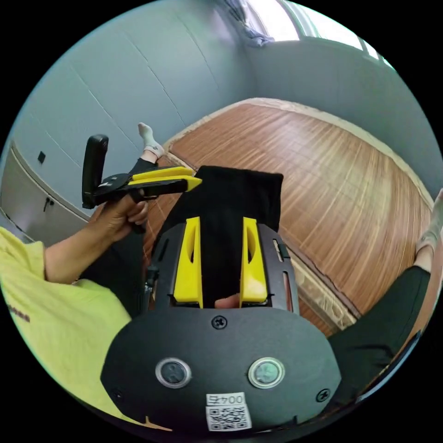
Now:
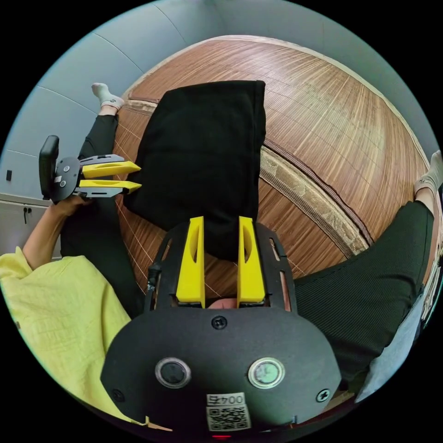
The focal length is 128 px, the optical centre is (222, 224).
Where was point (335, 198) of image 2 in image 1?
[329, 285]
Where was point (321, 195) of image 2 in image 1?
[318, 283]
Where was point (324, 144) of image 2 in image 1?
[328, 235]
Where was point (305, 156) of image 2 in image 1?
[309, 248]
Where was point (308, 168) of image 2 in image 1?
[310, 261]
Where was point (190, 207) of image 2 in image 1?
[210, 280]
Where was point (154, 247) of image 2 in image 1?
hidden
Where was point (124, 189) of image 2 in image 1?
moved
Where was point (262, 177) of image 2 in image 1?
hidden
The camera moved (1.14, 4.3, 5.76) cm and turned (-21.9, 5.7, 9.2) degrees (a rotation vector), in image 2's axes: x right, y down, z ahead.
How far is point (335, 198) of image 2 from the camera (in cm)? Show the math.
In image 1: (329, 285)
Lens distortion: too large to triangulate
Estimated depth ≈ 14.1 cm
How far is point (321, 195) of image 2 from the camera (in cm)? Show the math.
In image 1: (318, 283)
Lens distortion: too large to triangulate
Estimated depth ≈ 14.8 cm
